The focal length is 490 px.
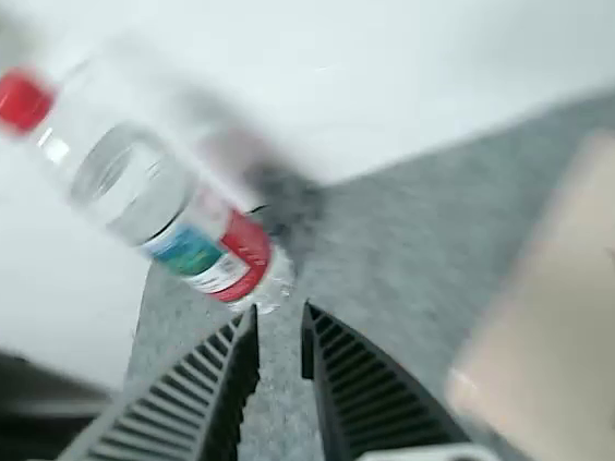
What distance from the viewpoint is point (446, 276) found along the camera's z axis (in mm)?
330

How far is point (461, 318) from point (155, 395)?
0.834 ft

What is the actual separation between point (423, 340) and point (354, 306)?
0.181 ft

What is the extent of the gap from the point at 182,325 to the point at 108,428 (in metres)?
0.364

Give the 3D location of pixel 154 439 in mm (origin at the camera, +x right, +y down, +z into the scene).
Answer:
(-26, 35, 82)

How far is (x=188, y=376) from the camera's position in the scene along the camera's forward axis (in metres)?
0.098

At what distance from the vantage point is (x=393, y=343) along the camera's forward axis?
0.326 meters

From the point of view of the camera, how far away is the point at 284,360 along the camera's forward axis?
36.1cm

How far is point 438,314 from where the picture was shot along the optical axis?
1.052 ft

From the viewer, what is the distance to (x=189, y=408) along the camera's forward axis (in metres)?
0.090

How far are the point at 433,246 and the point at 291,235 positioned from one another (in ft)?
0.372

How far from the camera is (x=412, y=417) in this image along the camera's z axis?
0.289 ft

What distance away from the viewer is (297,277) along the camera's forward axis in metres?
0.384

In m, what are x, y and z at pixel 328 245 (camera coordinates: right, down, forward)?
(0.016, 0.012, 0.383)

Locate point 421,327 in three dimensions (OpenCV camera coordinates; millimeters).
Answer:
(73, 63, 322)

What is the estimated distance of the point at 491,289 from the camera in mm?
312
